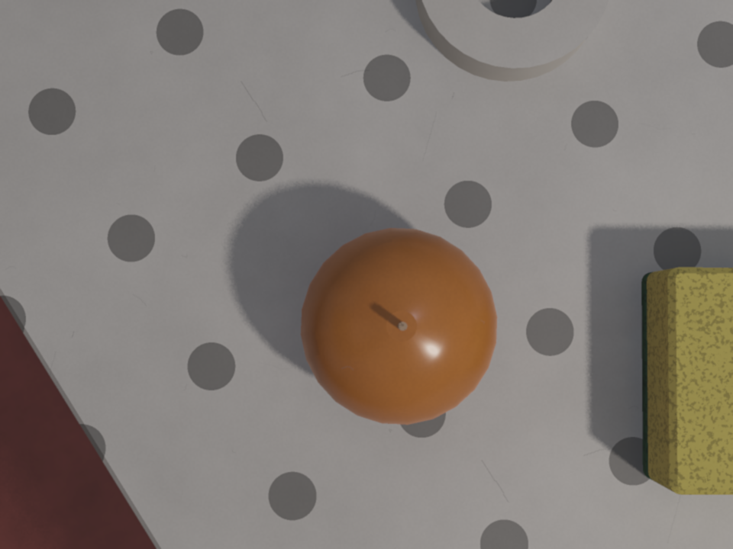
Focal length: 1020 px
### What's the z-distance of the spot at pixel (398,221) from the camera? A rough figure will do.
approx. 36 centimeters

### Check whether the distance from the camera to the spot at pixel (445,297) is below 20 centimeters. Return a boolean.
false

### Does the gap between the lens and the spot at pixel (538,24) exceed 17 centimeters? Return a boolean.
true

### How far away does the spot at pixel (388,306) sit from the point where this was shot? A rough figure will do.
approx. 30 centimeters

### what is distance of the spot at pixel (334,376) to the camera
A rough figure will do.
approx. 31 centimeters

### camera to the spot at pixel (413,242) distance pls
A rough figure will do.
approx. 31 centimeters

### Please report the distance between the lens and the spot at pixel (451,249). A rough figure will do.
approx. 32 centimeters

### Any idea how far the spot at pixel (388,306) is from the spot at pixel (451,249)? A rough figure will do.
approx. 3 centimeters

